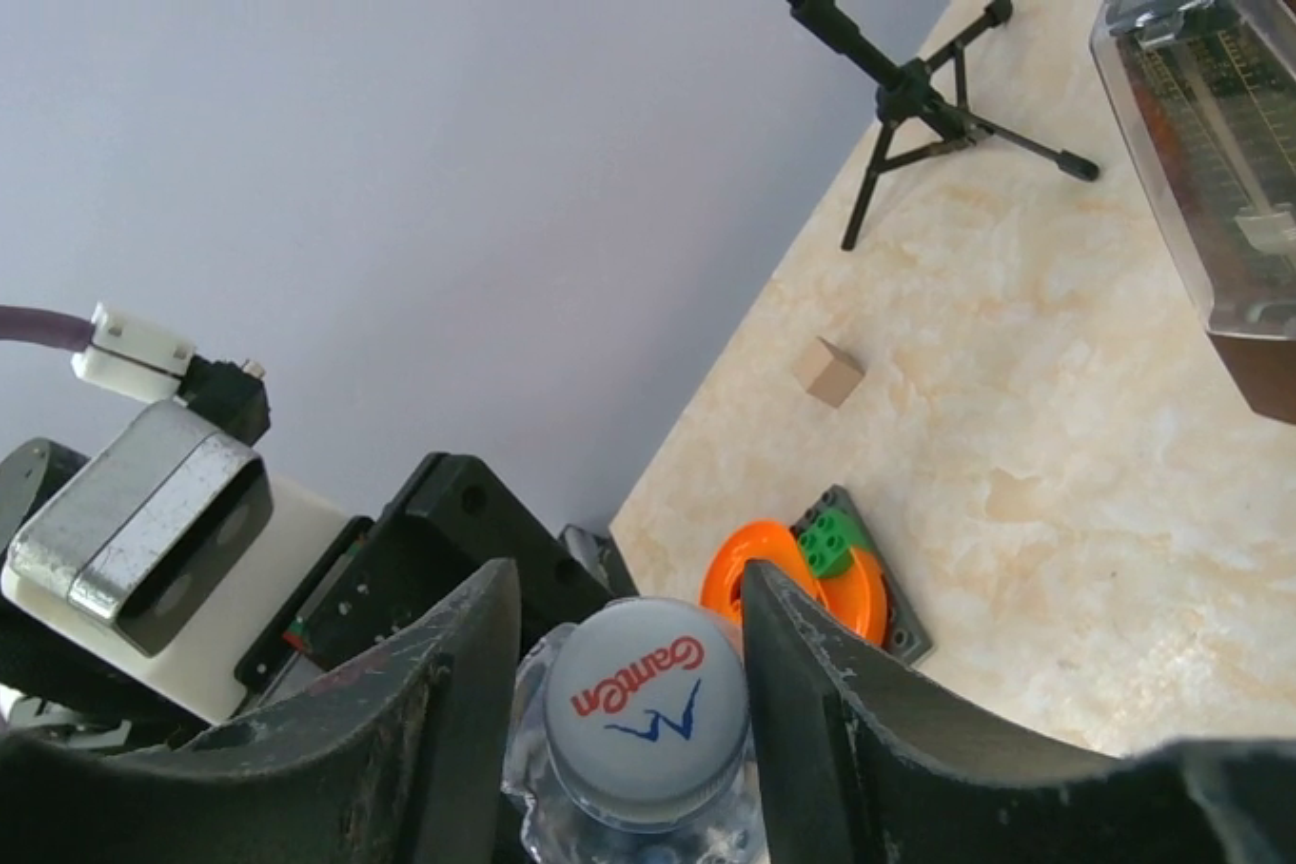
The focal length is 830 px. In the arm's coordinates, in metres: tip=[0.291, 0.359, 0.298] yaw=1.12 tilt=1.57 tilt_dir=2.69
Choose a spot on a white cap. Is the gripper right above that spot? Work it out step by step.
White cap: at (644, 676)
Going straight down, the gripper lands at: (1269, 847)
Gap right in the picture: about 0.006 m (as if seen from straight overhead; perspective puts the point's pixel left of the landing spot)
Gap up in the picture: about -0.022 m (as if seen from straight overhead; perspective puts the point's pixel above the landing spot)
Picture right, in the arm's axes = (cos(yaw), sin(yaw)) = (cos(1.12), sin(1.12)) = (0.436, 0.900)
Picture up, in the arm's axes = (-sin(yaw), cos(yaw)) = (-0.900, 0.436)
Move = gap right * picture right + gap up * picture up = 0.006 * (0.436, 0.900) + (-0.022) * (-0.900, 0.436) = (0.022, -0.004) m
Target = tip + move = (0.291, 0.359) + (0.022, -0.004) = (0.313, 0.355) m
Length of the move = sqrt(0.022^2 + (-0.004)^2) = 0.022 m
Lined up (within 0.02 m)? 0.022 >= 0.02, so no
